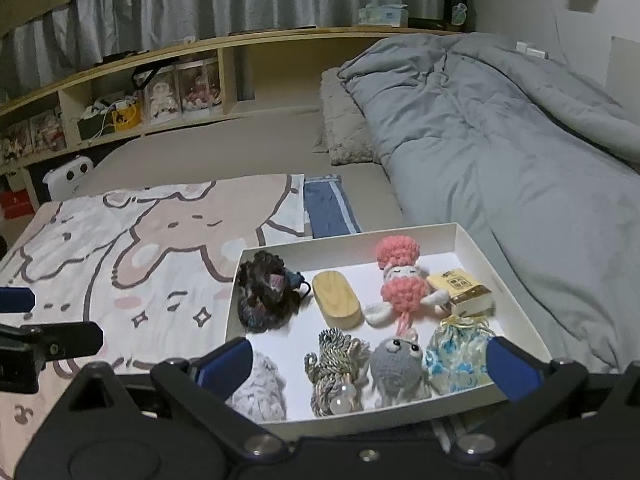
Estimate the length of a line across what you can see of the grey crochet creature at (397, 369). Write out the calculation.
Actual size ≈ 5.0 cm
Edges: (371, 375), (421, 365)
Apparent size = √((421 - 371)² + (375 - 365)²) = 51 px
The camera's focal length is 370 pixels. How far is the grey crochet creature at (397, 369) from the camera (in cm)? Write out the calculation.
Depth = focal length · actual size / apparent size = 370 · 5.0 / 51 = 36.3 cm
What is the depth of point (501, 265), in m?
0.452
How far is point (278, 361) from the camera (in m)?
0.388
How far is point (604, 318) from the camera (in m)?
0.287
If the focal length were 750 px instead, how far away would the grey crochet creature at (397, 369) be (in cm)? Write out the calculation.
Depth = focal length · actual size / apparent size = 750 · 5.0 / 51 = 73.5 cm
